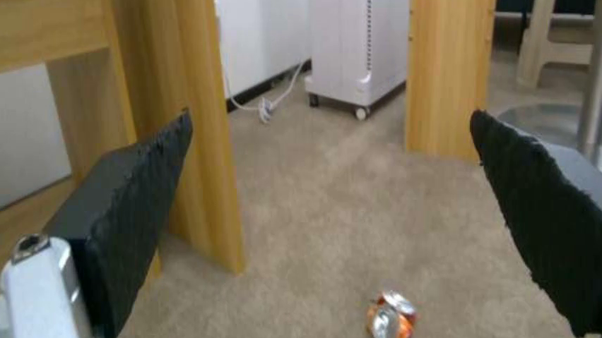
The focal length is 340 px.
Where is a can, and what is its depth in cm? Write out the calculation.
Position in the image: (391, 317)
Opposite edges: (368, 319), (416, 319)
Size in pixels = 416 − 368 = 48 px
Physical size ≈ 8.4 cm
Distance = focal length × physical size ÷ size in pixels = 340 × 8.4 ÷ 48 = 59.5 cm
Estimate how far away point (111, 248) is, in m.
0.074
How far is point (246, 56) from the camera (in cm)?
162.3
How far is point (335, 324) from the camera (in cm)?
63.4
